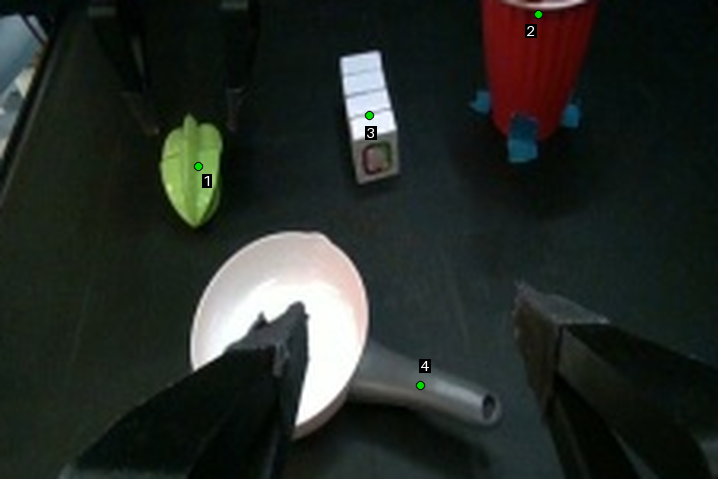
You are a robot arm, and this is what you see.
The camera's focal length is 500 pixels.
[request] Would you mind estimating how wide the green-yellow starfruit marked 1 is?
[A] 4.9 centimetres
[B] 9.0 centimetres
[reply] A
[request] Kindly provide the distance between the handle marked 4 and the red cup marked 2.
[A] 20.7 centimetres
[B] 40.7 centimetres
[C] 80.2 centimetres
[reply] A
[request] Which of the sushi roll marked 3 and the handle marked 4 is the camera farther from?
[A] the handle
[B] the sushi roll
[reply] B
